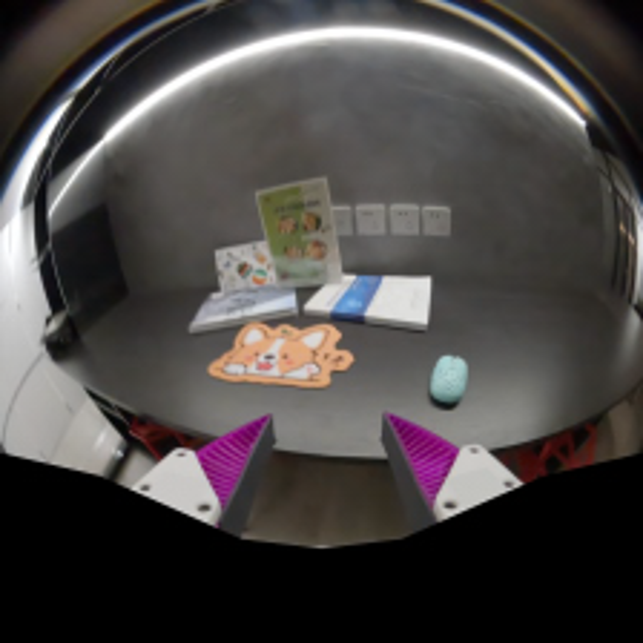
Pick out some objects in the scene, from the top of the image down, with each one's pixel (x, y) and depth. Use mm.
1. white wall socket: [368, 216]; 692 mm
2. white wall socket: [343, 216]; 708 mm
3. white wall socket: [403, 219]; 678 mm
4. white wall socket: [434, 219]; 655 mm
5. white patterned card: [248, 265]; 801 mm
6. white book: [374, 299]; 612 mm
7. white book: [216, 311]; 684 mm
8. orange corgi mat: [288, 354]; 497 mm
9. light blue computer mouse: [449, 380]; 345 mm

